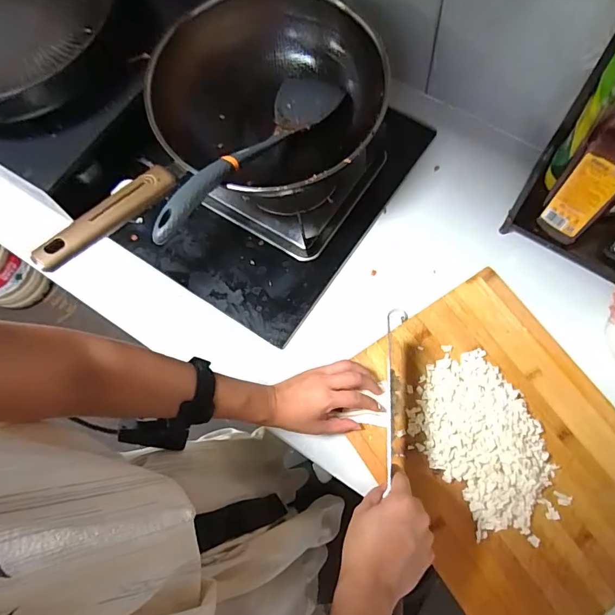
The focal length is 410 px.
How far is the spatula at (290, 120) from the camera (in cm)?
52.3
